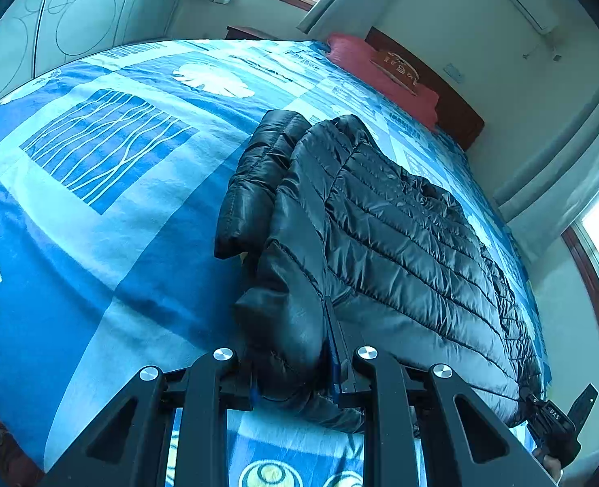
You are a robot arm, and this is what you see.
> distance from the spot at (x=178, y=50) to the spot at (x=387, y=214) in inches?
18.8 inches
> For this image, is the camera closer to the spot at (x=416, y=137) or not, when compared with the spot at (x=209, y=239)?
No
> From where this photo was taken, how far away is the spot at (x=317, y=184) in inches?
6.8 inches
